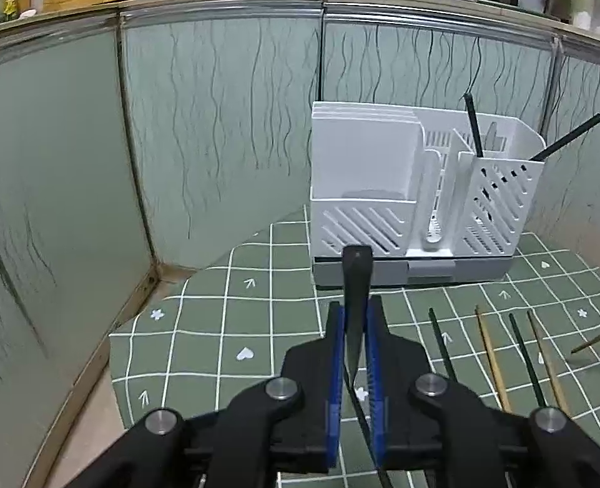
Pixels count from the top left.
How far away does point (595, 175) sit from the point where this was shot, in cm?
The z-distance from the camera to point (595, 175) is 64.1 cm.

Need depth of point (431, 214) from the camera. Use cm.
The distance from the camera to point (431, 214) is 37.5 cm.

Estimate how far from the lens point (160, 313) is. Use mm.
The camera is separated from point (160, 313) by 385 mm.

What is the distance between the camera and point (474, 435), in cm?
From where the picture was taken, point (474, 435) is about 6.1 cm away.

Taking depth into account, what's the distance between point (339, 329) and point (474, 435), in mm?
A straight line from point (339, 329) to point (474, 435) would be 54 mm long.

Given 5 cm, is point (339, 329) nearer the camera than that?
nope

